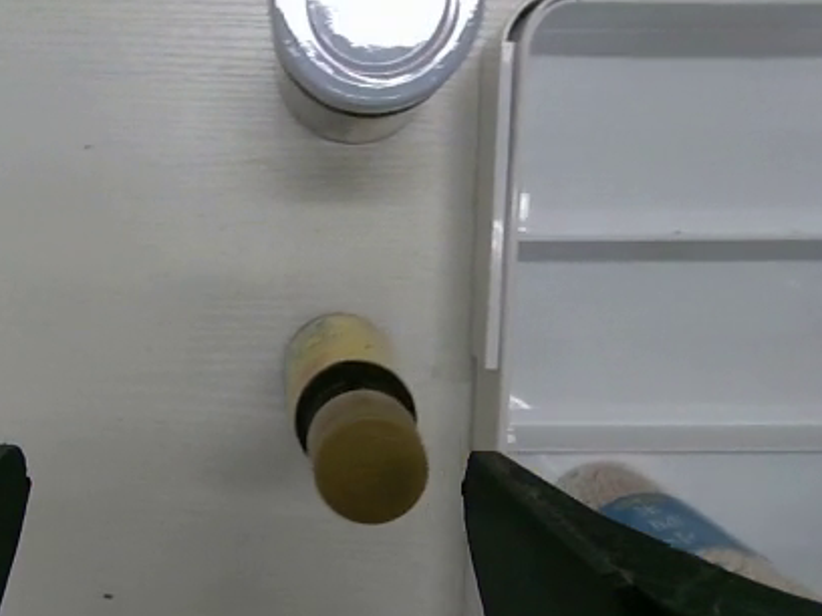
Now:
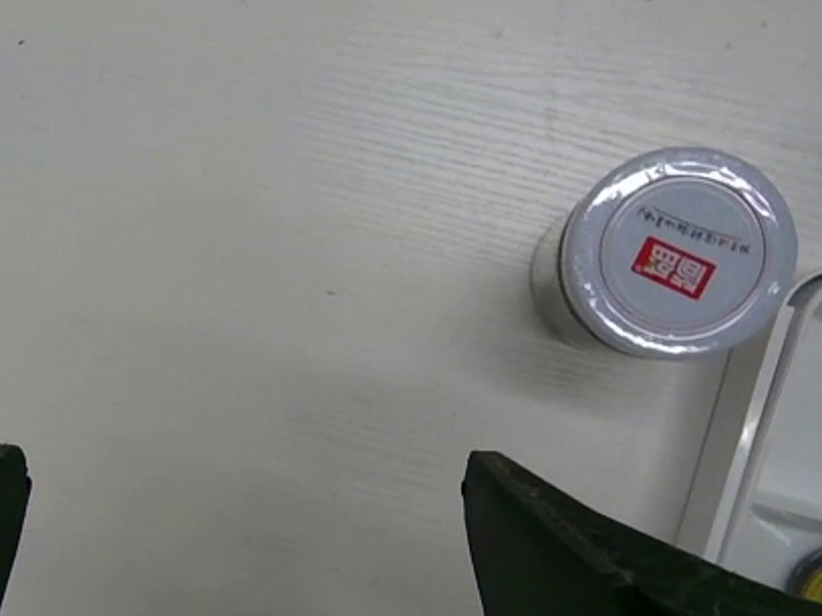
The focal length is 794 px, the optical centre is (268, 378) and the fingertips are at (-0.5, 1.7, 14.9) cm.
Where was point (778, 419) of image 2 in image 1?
[522, 170]
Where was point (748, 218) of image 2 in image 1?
out of view
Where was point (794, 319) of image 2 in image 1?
[515, 57]
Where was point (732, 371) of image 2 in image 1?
[483, 115]
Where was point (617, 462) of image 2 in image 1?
[407, 243]
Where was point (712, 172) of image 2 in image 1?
out of view
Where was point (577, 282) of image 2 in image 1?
[305, 64]
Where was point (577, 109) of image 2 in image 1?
out of view
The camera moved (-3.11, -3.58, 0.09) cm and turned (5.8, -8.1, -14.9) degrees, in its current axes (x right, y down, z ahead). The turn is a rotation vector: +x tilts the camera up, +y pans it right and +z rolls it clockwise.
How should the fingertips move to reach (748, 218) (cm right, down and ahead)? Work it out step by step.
Same point in image 1: out of view, so can't triangulate
Depth by eye ~ 22.0 cm
Right of the camera ~ 13.5 cm
Down from the camera ~ -4.5 cm
Offset = (right, down, depth) - fingertips = (13.5, -4.5, 22.0) - (-0.5, 1.7, 14.9) = (14.0, -6.2, 7.1) cm
Between the fingers? no
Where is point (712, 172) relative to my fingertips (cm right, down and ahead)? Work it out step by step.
Same point in image 1: out of view, so can't triangulate
Depth by eye ~ 22.1 cm
Right of the camera ~ 12.5 cm
Down from the camera ~ -5.8 cm
Offset = (right, down, depth) - fingertips = (12.5, -5.8, 22.1) - (-0.5, 1.7, 14.9) = (13.0, -7.5, 7.2) cm
Between the fingers? no
